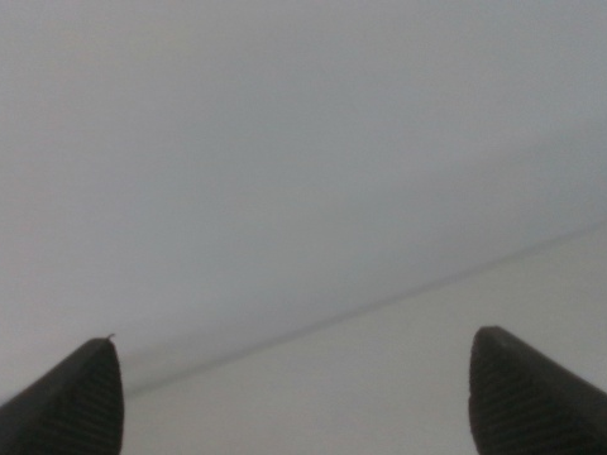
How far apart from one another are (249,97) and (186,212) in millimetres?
133

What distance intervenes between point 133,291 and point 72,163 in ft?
0.515

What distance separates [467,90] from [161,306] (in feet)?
1.337

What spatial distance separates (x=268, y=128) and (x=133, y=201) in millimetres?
150

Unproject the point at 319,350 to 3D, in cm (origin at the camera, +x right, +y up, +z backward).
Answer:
(2.0, -15.4, -71.5)

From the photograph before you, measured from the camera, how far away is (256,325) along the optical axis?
27.31 inches

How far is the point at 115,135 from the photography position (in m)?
0.512

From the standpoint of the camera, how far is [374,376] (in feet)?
2.214

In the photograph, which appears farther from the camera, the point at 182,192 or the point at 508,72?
the point at 508,72

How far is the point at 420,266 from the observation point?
0.747 metres

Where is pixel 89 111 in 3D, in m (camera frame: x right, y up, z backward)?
(-0.187, 0.101, -0.493)

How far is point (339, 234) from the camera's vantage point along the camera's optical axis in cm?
66.9

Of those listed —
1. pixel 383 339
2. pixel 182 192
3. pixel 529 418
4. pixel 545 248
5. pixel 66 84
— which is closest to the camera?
pixel 529 418

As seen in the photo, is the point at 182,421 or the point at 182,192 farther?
the point at 182,421

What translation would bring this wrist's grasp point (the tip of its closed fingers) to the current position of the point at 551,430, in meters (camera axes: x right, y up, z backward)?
(0.039, 0.000, 0.030)

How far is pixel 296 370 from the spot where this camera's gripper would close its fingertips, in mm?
587

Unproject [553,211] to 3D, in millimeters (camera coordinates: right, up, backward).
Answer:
(332, 21, -784)

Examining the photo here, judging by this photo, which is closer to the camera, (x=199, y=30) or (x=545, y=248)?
(x=199, y=30)

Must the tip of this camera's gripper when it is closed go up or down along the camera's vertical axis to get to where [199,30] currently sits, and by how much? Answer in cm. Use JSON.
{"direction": "up", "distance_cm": 20.1}

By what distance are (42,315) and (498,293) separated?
0.554m

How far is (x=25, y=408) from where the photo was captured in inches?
3.40

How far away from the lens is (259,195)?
0.600 meters

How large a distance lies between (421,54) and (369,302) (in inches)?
12.51

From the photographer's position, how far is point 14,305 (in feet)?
1.820

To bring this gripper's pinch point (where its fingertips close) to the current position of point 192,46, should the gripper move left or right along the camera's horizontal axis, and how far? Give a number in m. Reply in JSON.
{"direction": "left", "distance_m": 0.095}

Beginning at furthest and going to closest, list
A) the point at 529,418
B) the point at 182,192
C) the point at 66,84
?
the point at 182,192
the point at 66,84
the point at 529,418

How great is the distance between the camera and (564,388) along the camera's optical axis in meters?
0.092
